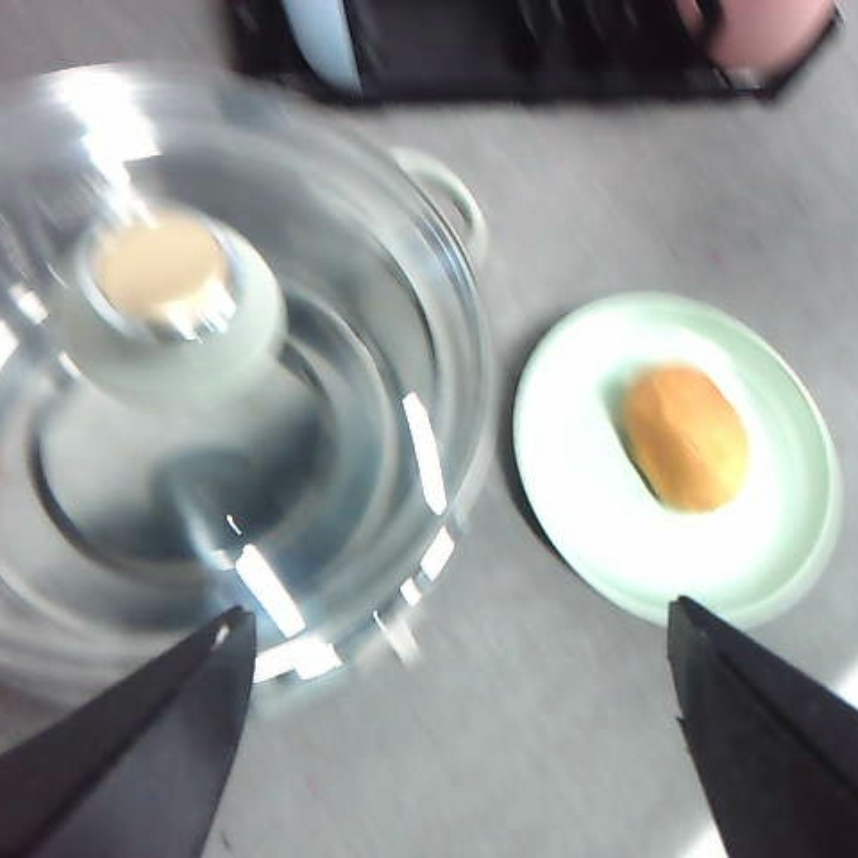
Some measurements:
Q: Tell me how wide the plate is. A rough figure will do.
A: Best guess: 22 centimeters.
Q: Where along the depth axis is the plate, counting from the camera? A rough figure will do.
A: The plate sits about 49 centimeters away.
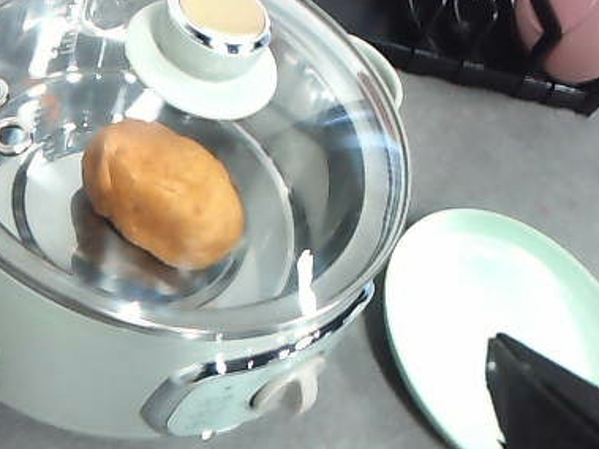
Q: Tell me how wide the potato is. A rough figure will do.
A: Best guess: 6 centimeters.
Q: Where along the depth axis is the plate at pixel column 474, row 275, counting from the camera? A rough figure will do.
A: The plate at pixel column 474, row 275 sits about 54 centimeters away.
